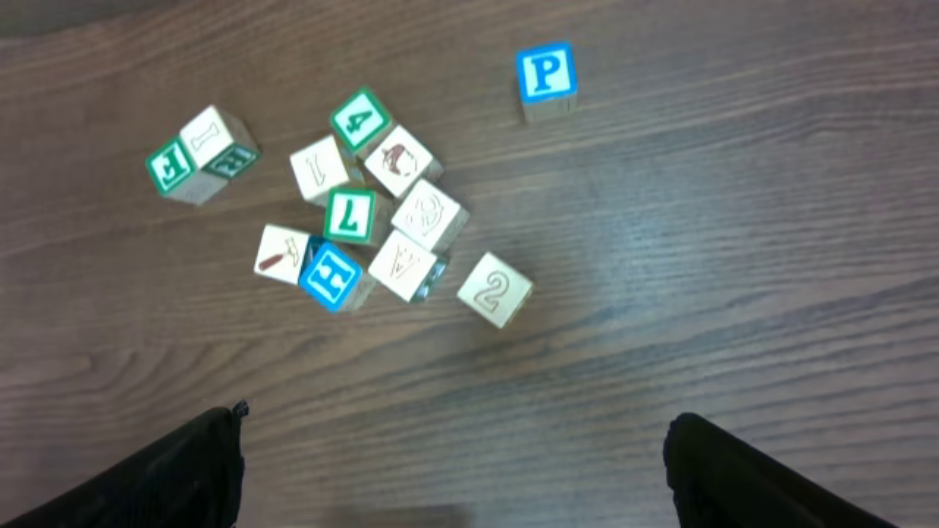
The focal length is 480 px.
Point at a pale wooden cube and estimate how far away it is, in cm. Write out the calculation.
Position in the image: (496, 288)
Edges: (471, 274), (519, 308)
Span in pixels = sqrt((519 - 471)^2 + (308 - 274)^2) = 59 px
Real span: about 3.1 cm
Distance = focal length * real span / span in pixels = 480 * 3.1 / 59 = 25.2 cm
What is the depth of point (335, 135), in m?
0.285
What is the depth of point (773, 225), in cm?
25.4
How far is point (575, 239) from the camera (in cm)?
27.6
